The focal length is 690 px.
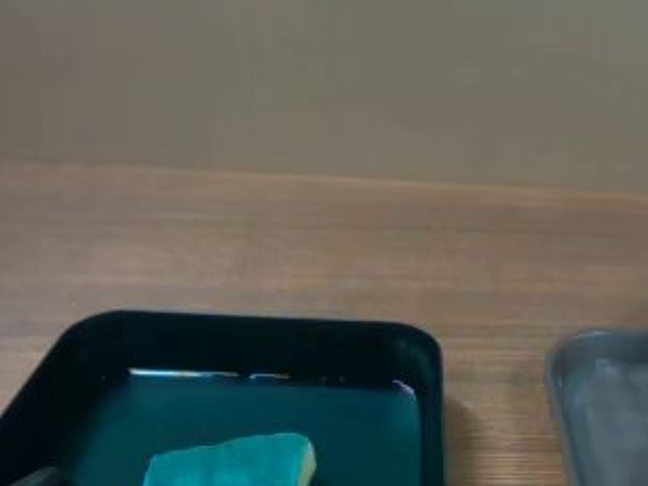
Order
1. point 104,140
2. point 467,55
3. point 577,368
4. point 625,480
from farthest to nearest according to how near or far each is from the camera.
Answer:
point 104,140 → point 467,55 → point 577,368 → point 625,480

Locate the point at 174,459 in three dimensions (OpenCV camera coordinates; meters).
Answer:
(-0.059, 0.087, 0.283)

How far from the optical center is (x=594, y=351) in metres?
0.376

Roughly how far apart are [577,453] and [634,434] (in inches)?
1.43

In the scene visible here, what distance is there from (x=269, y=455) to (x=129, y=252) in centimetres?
26.5

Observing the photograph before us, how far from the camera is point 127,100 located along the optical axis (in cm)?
61.9

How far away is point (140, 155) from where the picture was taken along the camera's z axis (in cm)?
64.4

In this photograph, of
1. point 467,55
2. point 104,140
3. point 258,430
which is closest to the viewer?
point 258,430

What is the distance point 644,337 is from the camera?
0.378 m

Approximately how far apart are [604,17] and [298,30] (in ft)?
0.806

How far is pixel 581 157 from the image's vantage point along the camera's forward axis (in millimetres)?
582

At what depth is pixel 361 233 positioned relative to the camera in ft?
1.737

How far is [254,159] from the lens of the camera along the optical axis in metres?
0.631

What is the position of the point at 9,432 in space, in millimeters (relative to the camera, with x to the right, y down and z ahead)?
(-129, 79, 306)

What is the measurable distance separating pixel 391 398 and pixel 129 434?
129mm

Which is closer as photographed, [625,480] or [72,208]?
[625,480]

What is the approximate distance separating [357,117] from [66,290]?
27.0 cm

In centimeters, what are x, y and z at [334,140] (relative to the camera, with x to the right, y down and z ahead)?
(1.2, -9.0, 61.0)

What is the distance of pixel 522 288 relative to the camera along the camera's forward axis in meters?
0.455

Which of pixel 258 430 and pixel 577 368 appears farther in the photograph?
pixel 577 368

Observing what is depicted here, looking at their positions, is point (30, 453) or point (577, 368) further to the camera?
point (577, 368)

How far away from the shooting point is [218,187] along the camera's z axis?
608mm

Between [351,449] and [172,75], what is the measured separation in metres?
0.389
